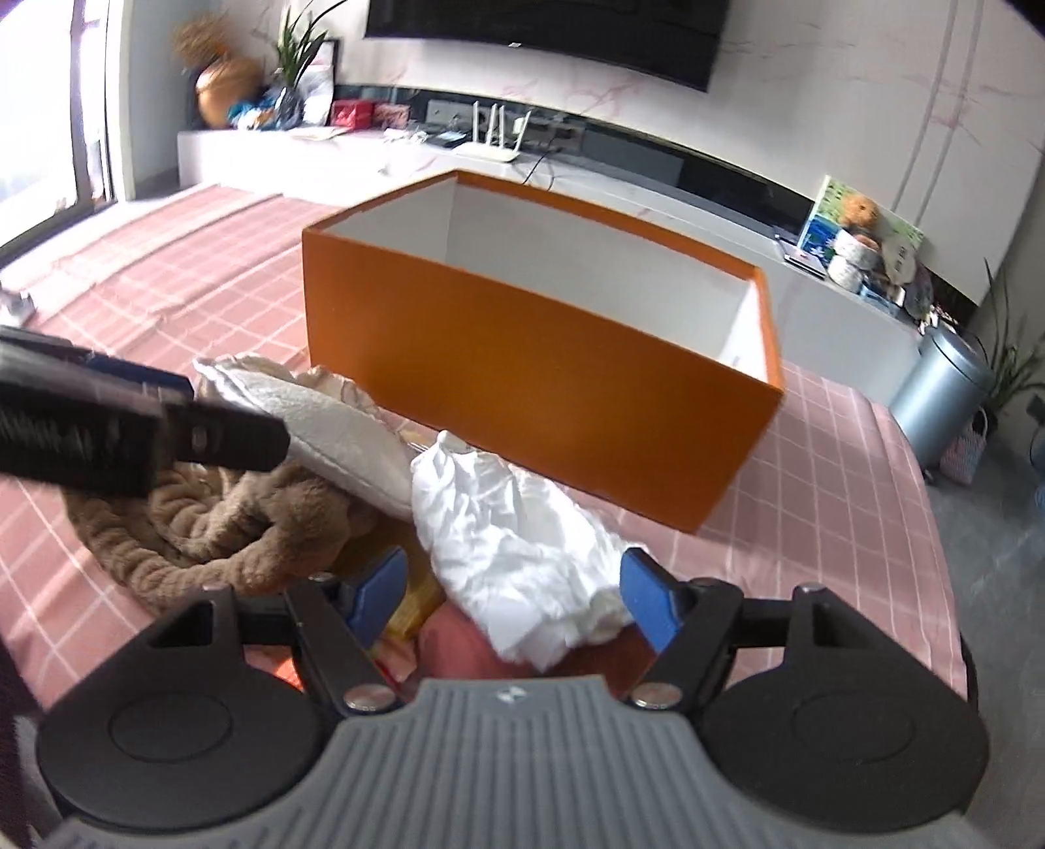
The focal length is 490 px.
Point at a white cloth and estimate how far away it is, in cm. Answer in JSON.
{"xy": [531, 564], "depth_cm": 17.9}
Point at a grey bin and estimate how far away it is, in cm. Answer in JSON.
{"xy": [931, 396], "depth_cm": 98.3}
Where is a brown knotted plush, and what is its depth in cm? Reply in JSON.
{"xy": [190, 523], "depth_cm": 20.3}
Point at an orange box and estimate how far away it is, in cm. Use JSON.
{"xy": [593, 346], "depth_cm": 24.0}
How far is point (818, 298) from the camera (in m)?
1.18
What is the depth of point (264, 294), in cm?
41.2
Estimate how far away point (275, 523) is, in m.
0.17
